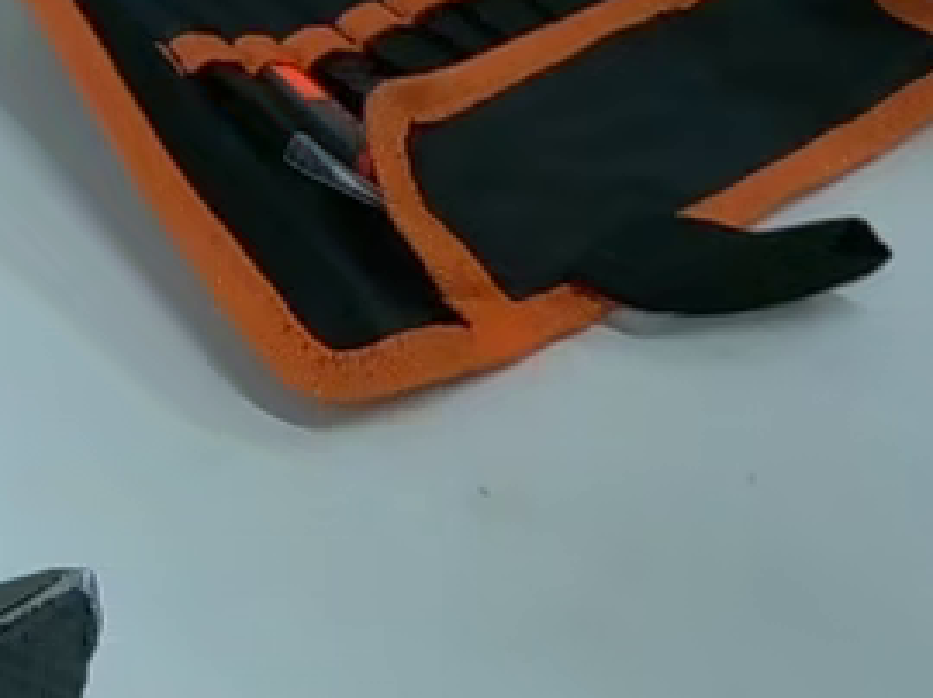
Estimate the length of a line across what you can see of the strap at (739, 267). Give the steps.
True size ~ 5.4 cm
Opposite edges: (578, 267), (879, 267)
Size in the image = 879 - 578 = 301 px
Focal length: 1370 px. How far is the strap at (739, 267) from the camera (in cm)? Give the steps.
Depth = focal length * true size / size in the image = 1370 * 5.4 / 301 = 24.6 cm
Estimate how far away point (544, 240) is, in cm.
25.8
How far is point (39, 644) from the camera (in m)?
0.092
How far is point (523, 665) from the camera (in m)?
0.196
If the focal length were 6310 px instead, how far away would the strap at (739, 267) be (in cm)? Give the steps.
Depth = focal length * true size / size in the image = 6310 * 5.4 / 301 = 113.2 cm
